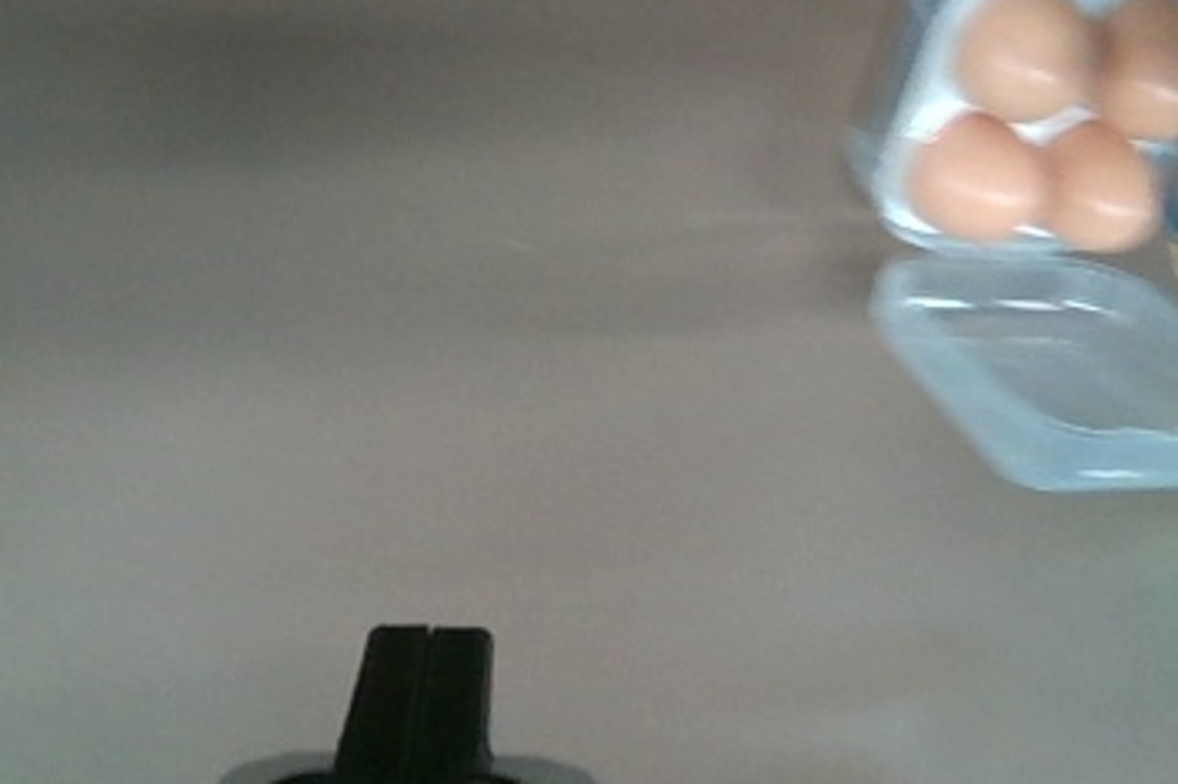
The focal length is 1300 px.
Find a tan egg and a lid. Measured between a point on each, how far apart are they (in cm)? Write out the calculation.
Tan egg: at (976, 181), depth ≈ 40.0 cm
Lid: at (1072, 368), depth ≈ 41.7 cm
Gap in the image plane ≈ 7.1 cm
Depth gap = 41.7 - 40.0 = 1.7 cm
Total distance = sqrt(gap in the image plane^2 + depth gap^2) = sqrt(7.1^2 + 1.7^2) = 7.3 cm
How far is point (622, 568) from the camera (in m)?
0.55
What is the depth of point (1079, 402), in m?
0.39
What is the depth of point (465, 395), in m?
0.47
